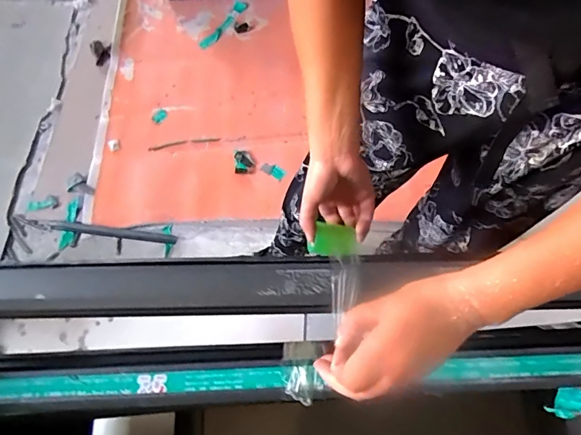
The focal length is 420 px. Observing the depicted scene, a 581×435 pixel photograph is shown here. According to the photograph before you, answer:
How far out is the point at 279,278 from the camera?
1.469ft

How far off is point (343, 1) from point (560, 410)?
544 millimetres

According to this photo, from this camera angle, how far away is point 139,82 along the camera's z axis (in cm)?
155.9

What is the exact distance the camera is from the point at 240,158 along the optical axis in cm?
141.2

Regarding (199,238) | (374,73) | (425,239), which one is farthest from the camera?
(199,238)

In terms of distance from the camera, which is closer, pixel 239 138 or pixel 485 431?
pixel 485 431

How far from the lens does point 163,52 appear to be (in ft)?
5.33

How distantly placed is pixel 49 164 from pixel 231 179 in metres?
0.64

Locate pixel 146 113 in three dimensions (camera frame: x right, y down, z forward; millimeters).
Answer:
(-515, -372, 1511)

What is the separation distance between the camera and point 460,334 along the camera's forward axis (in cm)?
33.6

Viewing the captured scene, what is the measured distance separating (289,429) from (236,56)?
1.27 metres

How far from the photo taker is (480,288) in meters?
0.32

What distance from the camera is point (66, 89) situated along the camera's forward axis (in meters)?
1.55

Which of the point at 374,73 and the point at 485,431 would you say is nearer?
the point at 374,73

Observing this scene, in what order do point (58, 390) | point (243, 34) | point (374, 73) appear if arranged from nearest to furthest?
point (58, 390) → point (374, 73) → point (243, 34)

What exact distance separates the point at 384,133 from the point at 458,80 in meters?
0.15

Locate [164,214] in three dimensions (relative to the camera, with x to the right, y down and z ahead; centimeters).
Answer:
(-40.5, -1.0, 135.9)

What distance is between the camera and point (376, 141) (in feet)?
2.02

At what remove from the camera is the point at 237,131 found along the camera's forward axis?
1475 mm

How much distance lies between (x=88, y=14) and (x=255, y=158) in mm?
997

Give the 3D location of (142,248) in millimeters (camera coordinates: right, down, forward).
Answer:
(-463, 98, 1322)

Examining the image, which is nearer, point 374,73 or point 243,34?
point 374,73

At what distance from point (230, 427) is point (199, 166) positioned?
79.9 cm
